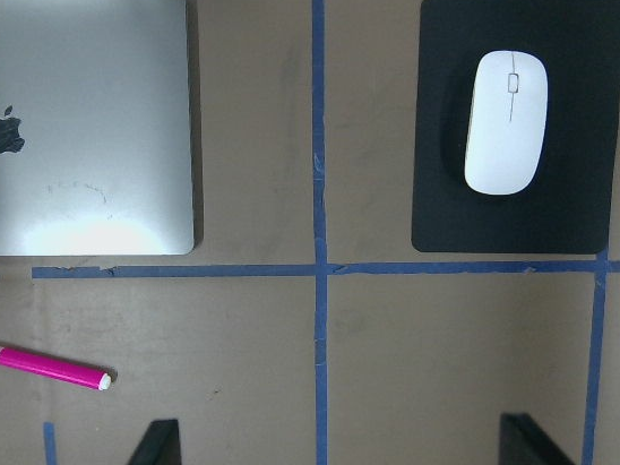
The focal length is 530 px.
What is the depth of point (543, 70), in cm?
40.7
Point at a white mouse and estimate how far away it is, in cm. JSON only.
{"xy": [507, 120], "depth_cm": 40.8}
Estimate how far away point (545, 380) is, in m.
0.460
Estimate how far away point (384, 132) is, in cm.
43.3
